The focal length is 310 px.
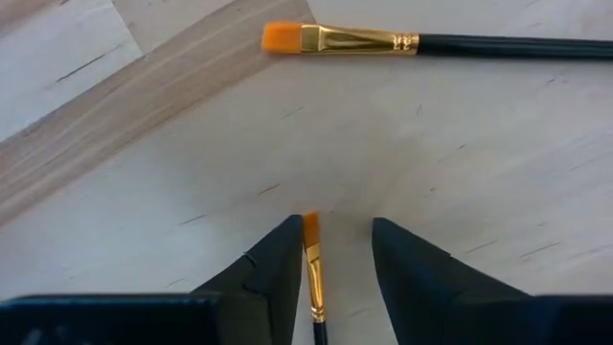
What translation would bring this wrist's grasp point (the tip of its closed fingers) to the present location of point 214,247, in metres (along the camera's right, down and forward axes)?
(-0.044, 0.007, 0.000)

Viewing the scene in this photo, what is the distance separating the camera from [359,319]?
11.5cm

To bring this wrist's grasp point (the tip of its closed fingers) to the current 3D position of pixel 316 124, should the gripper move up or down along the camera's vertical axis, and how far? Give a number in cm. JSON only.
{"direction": "up", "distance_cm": 3.5}

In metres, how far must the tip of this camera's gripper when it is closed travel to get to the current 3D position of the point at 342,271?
0.015

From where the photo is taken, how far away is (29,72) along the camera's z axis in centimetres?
9.7

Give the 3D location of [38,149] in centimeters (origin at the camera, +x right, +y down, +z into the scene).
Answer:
(-9.1, -0.9, 10.3)

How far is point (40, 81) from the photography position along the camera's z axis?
9.7cm

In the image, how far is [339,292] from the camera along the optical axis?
0.370 feet

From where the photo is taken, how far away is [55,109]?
0.099 meters

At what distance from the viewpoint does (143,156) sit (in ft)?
0.336

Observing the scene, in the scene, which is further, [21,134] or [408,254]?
[21,134]

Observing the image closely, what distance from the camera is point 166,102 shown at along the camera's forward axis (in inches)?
3.83

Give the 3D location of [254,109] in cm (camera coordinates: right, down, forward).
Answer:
(-1.7, -2.0, 9.7)

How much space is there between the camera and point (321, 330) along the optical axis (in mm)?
115

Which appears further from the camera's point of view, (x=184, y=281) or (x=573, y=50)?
(x=184, y=281)

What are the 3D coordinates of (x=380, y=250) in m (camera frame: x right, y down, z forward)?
(0.022, 0.023, 0.094)

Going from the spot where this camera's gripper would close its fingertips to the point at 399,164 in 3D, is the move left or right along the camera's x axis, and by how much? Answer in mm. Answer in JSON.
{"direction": "right", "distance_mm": 19}

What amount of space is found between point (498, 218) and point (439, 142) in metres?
0.034

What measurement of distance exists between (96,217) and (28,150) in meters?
0.030

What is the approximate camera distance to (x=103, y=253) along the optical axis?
0.112 meters

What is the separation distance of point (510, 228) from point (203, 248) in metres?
0.106

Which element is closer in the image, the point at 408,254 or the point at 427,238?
the point at 408,254

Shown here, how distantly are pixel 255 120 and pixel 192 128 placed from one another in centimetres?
2.0

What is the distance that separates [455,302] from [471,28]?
76 millimetres

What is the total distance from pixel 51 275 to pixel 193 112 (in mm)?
86
